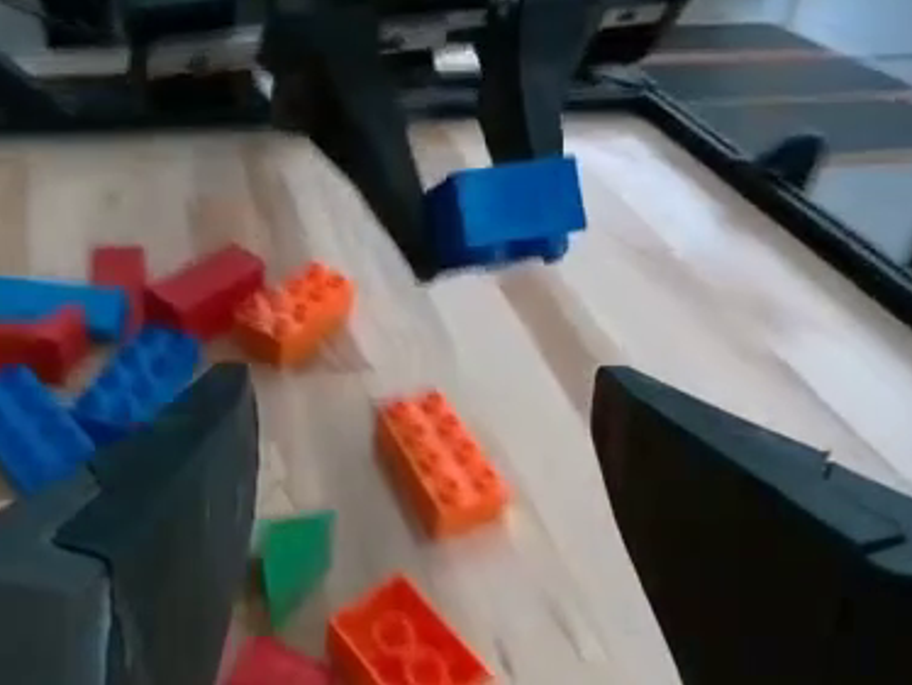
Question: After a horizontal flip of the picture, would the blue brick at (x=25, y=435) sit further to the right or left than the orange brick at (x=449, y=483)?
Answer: right

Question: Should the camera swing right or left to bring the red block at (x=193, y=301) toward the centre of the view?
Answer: left

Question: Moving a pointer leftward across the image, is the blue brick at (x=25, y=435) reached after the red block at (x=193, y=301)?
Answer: yes

